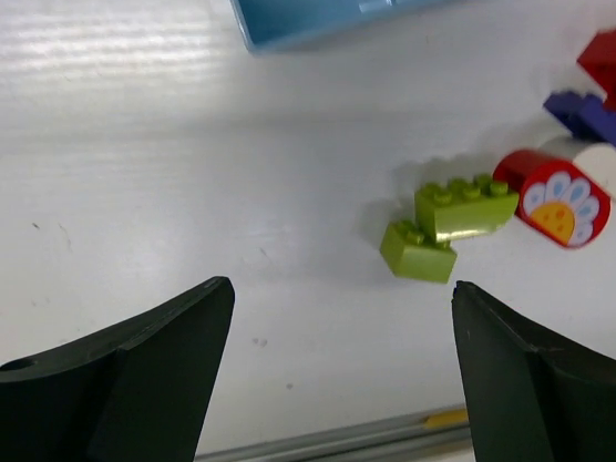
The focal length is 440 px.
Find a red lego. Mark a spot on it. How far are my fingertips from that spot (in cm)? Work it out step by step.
Where the fingertips would meet: at (336, 288), depth ~ 14.9 cm
Red lego: at (565, 207), depth ~ 23.5 cm
Ahead = object depth - fingertip depth = 23.5 - 14.9 = 8.6 cm
Right of the fingertips ~ 12.1 cm
Down from the fingertips ~ -3.4 cm
Straight-line distance = sqrt(ahead**2 + right**2 + down**2) = sqrt(8.6**2 + 12.1**2 + (-3.4)**2) = 15.2 cm
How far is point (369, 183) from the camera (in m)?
0.239
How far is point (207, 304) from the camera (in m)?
0.125
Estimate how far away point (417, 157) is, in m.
0.239
